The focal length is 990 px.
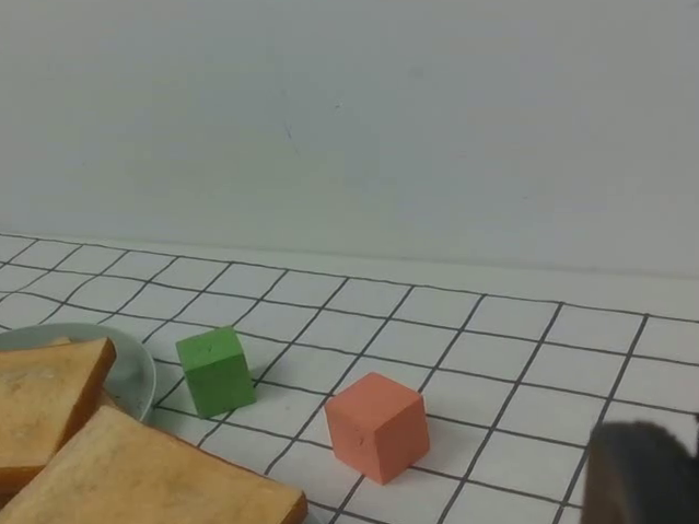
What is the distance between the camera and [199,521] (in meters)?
0.42

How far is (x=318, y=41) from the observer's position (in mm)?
617

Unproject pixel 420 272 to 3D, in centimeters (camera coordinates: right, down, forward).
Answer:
(4.7, 0.7, 65.8)

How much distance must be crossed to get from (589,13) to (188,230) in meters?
0.34

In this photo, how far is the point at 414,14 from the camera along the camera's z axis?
0.58 m

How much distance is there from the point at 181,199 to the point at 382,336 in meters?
0.21

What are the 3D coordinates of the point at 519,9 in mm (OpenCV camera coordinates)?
(94, -140, 559)

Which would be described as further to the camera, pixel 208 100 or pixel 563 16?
pixel 208 100

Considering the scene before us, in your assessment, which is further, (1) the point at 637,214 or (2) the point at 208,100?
(2) the point at 208,100

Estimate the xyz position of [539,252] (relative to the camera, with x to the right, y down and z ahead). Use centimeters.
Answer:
(11.9, -0.6, 63.6)

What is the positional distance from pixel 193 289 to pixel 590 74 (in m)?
0.30

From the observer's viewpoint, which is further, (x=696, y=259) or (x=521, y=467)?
(x=696, y=259)

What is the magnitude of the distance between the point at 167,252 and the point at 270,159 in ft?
0.40

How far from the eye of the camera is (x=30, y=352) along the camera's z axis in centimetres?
58.1

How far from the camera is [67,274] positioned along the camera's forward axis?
0.74 metres

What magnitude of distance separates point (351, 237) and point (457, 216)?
8.1cm

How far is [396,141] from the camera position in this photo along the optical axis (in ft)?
2.08

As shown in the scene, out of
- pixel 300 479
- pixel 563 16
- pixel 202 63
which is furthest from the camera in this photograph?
pixel 202 63

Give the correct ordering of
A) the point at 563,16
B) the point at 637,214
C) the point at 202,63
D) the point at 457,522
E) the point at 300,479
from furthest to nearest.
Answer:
1. the point at 202,63
2. the point at 637,214
3. the point at 563,16
4. the point at 300,479
5. the point at 457,522

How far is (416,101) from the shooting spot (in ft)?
2.01

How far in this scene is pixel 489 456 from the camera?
19.53 inches

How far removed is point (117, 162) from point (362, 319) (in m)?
0.24

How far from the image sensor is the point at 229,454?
526mm
